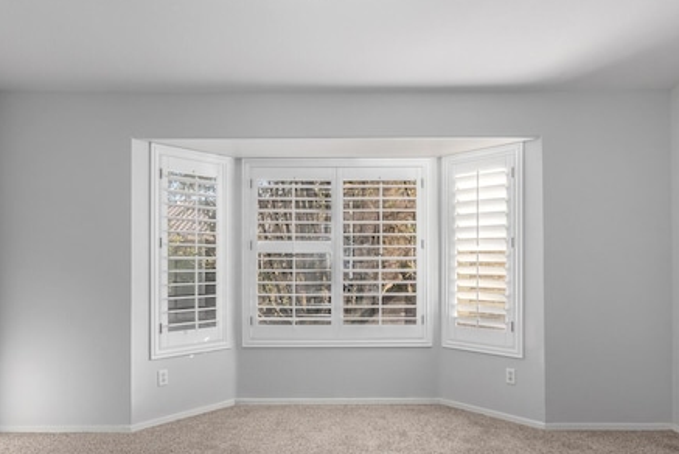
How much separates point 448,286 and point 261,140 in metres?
1.90

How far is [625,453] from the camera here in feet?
10.4

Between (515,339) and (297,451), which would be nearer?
(297,451)

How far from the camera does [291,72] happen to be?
350 cm

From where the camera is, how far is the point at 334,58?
3.31 meters

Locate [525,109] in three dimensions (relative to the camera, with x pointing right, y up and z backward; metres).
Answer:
(1.35, 0.84, -3.84)

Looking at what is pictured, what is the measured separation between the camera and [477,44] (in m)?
3.16

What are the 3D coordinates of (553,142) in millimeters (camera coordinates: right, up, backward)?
(1547, 605, -3817)

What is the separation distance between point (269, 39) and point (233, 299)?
2.15m

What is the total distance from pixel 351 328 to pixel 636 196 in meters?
2.35

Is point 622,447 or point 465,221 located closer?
point 622,447

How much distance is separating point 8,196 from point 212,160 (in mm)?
1467

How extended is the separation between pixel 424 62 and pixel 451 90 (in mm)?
519

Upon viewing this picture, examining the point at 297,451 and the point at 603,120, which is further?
the point at 603,120

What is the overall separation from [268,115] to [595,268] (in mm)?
2614

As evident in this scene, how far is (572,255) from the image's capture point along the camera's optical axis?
3.75 metres

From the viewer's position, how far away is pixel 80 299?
363 cm

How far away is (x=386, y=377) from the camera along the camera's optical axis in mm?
4253

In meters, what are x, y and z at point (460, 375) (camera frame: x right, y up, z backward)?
(0.98, -1.21, -4.14)

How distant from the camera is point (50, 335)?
3.61m

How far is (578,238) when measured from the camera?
12.3ft
